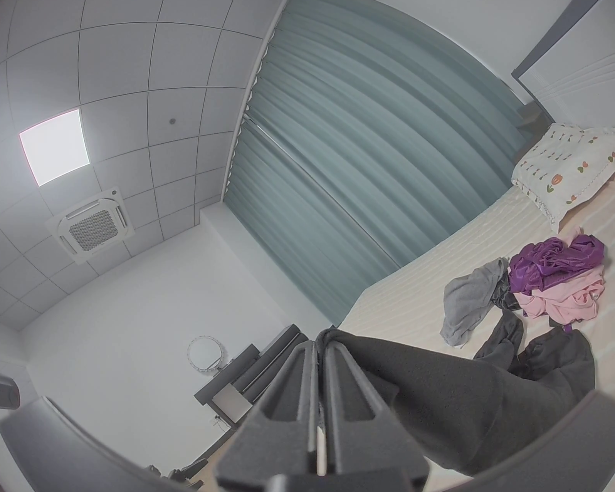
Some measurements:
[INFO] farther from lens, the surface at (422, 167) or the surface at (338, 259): The surface at (338, 259).
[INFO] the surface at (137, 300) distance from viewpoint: 2.4 m.
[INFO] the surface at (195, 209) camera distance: 3.0 m.
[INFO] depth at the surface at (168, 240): 3.0 m.
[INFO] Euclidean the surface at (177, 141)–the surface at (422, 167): 2.5 m.
